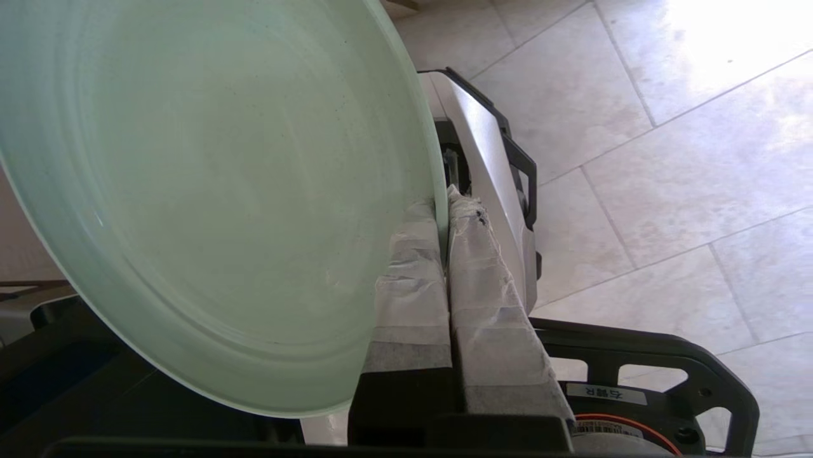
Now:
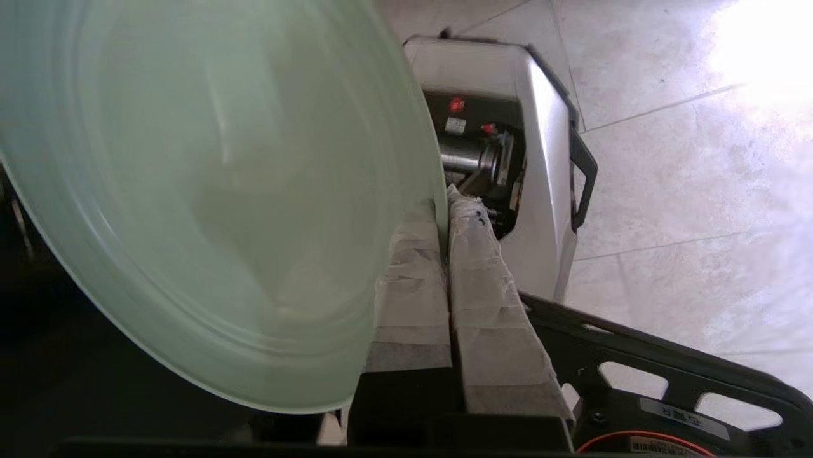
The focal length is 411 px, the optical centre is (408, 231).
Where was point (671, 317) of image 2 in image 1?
[780, 295]
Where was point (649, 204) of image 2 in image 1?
[736, 186]
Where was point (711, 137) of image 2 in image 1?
[792, 105]
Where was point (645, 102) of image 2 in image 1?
[715, 85]
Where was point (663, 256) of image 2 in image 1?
[760, 235]
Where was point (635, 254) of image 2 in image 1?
[729, 239]
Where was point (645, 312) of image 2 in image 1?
[750, 296]
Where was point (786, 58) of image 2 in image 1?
out of view
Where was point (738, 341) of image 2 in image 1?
out of view
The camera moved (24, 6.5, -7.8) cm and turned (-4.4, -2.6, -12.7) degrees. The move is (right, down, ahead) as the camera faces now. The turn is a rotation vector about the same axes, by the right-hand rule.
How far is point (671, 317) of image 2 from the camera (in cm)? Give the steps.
In image 1: (780, 295)
Lens distortion: small
Without the rotation = (780, 295) rotated by (4.4, 2.6, 12.7) degrees = (788, 349)
Shift in x = 788 - 671 = 117 px
Pixels from centre = 788 - 408 = 380 px
Depth = (focal length * move right - pixels from centre * move ahead) / shift = (411 * 24 - 380 * (-7.8)) / 117 = (9864 - (-2964)) / 117 = 12828 / 117 = 109.6 cm
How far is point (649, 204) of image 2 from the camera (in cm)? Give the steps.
In image 1: (736, 186)
Lens distortion: small
Without the rotation = (736, 186) rotated by (4.4, 2.6, 12.7) degrees = (775, 231)
Shift in x = 775 - 649 = 126 px
Pixels from centre = 775 - 408 = 367 px
Depth = (focal length * move right - pixels from centre * move ahead) / shift = (411 * 24 - 367 * (-7.8)) / 126 = (9864 - (-2862.6)) / 126 = 12726.6 / 126 = 101.0 cm
